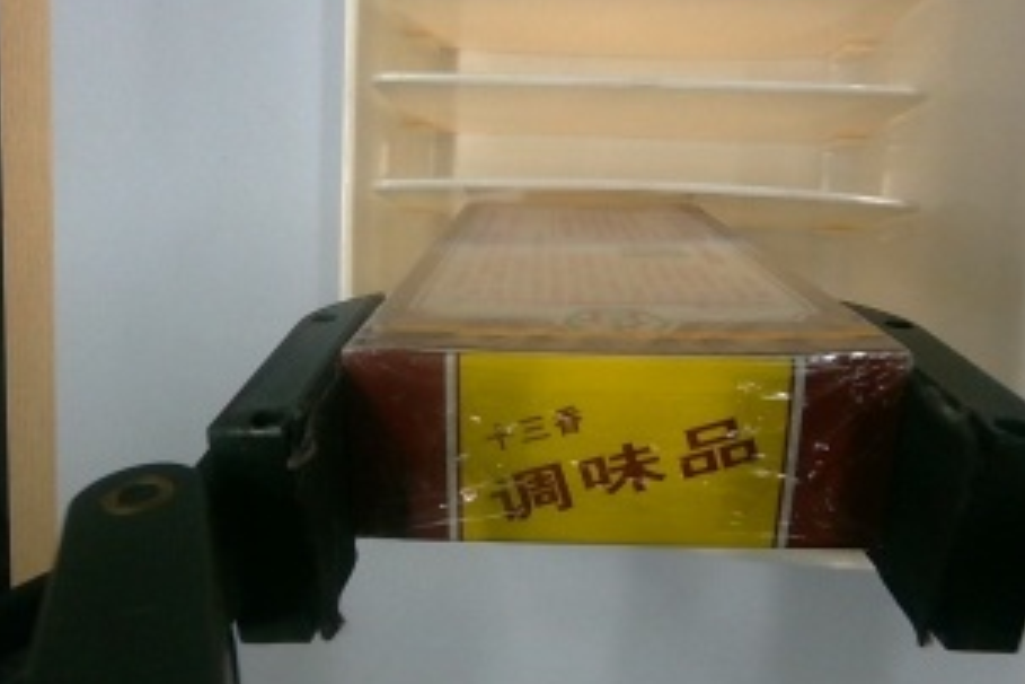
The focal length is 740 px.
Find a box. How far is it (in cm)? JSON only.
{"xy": [620, 391], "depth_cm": 6.6}
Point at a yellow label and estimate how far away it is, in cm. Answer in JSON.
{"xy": [620, 448], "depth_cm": 6.7}
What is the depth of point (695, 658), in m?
0.242
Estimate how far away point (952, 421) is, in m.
0.065
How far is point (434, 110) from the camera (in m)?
0.194
